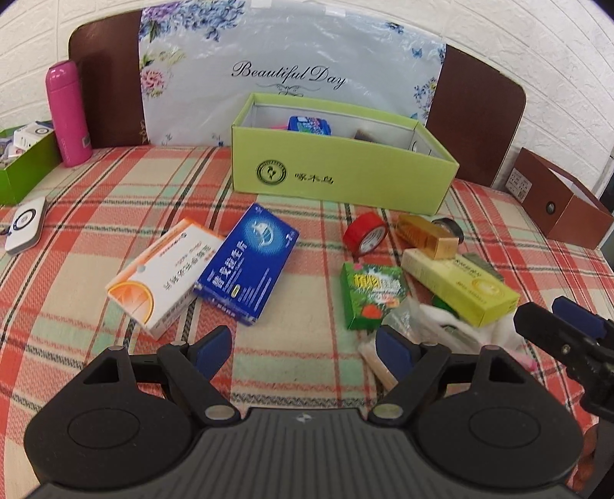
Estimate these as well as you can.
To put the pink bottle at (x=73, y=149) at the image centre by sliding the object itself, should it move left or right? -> right
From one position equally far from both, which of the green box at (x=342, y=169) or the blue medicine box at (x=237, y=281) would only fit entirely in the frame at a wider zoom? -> the green box
